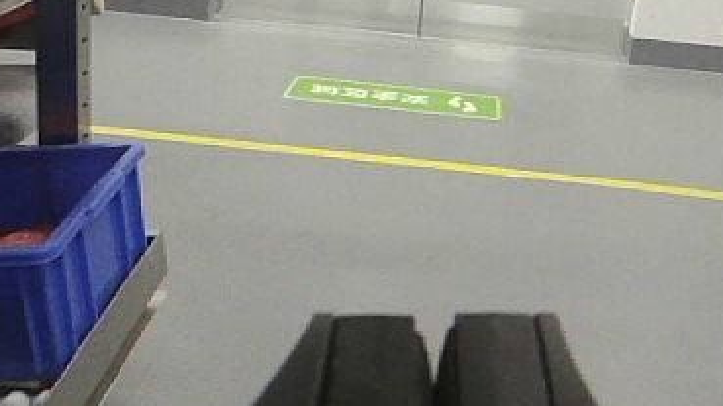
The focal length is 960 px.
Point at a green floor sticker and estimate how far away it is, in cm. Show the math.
Position in the image: (306, 89)
Edges: (289, 86), (502, 109)
Size in the image = sqrt((502 - 289)^2 + (109 - 86)^2) = 214 px
Real size: about 76.3 cm
Depth = focal length * real size / size in the image = 960 * 76.3 / 214 = 342.3 cm
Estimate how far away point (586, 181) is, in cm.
280.2
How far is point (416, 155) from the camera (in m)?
2.882
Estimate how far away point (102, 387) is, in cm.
119.8
